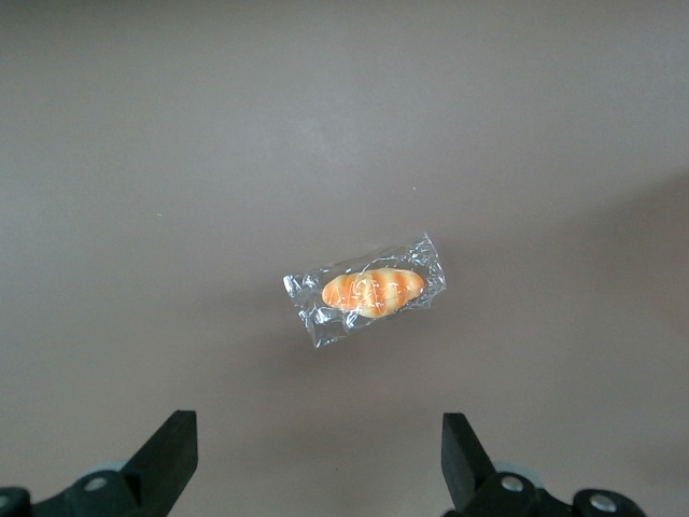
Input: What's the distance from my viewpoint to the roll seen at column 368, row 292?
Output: 53.3 cm
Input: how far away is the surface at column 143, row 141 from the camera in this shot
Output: 53.0 cm
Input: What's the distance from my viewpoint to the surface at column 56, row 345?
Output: 57.0 cm
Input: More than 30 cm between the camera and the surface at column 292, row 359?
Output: yes
